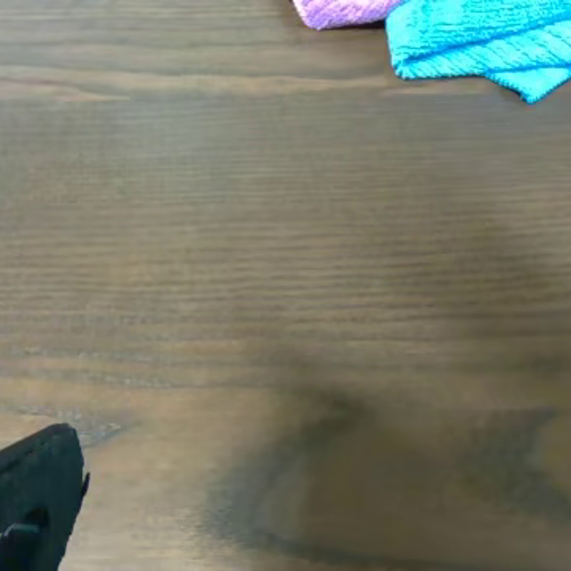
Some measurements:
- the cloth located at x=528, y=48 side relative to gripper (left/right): Right.
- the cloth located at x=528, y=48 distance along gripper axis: 24cm.
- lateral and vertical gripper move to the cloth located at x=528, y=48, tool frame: Right: 11cm, up: 7cm.
